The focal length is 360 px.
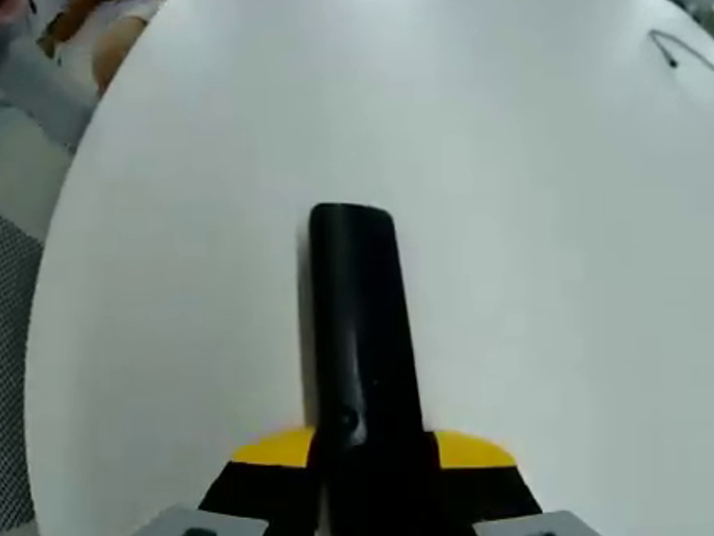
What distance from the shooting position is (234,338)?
0.469ft

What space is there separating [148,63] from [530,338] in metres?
0.350

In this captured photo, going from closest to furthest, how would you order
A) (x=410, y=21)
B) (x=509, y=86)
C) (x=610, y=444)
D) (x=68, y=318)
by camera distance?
(x=610, y=444), (x=68, y=318), (x=509, y=86), (x=410, y=21)

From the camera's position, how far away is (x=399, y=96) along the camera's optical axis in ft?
0.660

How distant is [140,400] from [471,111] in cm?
23.8

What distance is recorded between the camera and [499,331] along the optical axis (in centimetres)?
14.2

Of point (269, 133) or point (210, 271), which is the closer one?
point (210, 271)

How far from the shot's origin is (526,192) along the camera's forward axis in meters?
0.171

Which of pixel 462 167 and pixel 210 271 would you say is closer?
pixel 210 271

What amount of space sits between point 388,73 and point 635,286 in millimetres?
202

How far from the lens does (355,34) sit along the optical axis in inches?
9.30

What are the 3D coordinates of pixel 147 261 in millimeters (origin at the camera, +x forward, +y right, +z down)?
(158, -107, -3)

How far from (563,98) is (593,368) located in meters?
0.192

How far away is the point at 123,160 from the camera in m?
0.188

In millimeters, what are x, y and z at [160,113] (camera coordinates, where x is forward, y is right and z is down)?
(205, -139, -107)

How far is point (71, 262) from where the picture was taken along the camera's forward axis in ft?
0.521

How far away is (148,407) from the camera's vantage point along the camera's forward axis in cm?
13.0

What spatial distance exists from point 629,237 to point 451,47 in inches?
7.38

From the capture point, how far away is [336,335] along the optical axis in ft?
0.390

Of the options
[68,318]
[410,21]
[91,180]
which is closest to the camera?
[68,318]

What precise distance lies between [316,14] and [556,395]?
0.330 meters

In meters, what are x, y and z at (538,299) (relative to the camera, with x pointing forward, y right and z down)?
(0.147, 0.082, 0.015)

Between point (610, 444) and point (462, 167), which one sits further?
point (462, 167)
